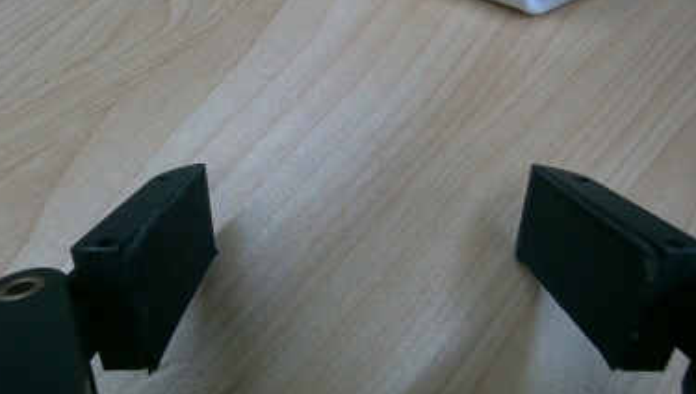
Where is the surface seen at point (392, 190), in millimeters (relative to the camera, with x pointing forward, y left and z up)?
(109, -12, 2)

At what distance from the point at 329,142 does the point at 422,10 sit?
0.06 m

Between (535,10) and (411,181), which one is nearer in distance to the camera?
(411,181)

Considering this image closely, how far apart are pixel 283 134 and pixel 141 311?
2.57 inches

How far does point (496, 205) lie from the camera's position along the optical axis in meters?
0.11

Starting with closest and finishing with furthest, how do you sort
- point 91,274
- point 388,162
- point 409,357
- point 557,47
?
point 91,274
point 409,357
point 388,162
point 557,47

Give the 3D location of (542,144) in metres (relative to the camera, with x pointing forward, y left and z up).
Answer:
(0.117, -0.056, 0.015)

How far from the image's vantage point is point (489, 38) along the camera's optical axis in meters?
0.13

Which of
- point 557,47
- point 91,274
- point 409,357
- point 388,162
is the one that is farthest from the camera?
point 557,47

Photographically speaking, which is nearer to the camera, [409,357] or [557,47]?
[409,357]

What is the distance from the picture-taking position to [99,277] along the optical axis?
0.06m

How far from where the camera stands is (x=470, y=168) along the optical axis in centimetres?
11.3

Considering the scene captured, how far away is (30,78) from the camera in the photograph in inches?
4.79

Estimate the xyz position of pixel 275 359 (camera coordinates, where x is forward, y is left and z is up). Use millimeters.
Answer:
(91, 16, -36)

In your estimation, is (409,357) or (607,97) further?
(607,97)

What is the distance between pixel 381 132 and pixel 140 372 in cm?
8.5

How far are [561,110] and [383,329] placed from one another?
8.5 cm

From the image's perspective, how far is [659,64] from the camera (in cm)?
13.2

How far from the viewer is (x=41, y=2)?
0.14 metres

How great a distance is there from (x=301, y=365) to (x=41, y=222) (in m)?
0.08

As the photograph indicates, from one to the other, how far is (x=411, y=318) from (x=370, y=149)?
0.05m

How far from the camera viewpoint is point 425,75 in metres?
0.13

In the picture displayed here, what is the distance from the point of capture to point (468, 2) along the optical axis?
14.1 cm
